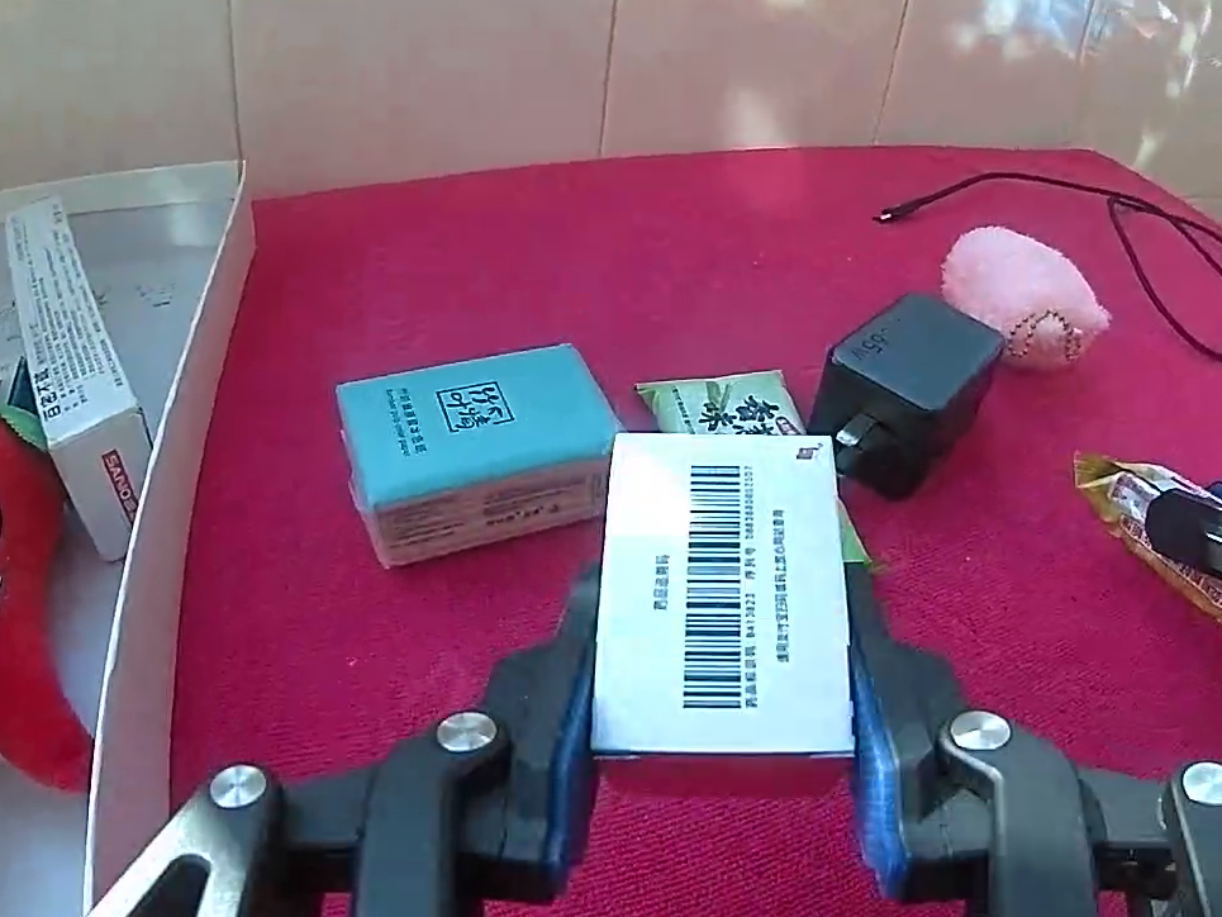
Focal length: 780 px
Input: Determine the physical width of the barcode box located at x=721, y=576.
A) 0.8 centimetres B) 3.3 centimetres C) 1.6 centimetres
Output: B) 3.3 centimetres
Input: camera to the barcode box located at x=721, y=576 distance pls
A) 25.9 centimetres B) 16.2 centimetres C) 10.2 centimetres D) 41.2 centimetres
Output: C) 10.2 centimetres
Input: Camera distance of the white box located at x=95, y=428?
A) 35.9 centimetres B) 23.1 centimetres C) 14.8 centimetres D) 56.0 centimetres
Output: C) 14.8 centimetres
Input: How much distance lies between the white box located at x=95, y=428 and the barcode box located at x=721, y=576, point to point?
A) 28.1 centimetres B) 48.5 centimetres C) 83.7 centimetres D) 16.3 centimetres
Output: D) 16.3 centimetres
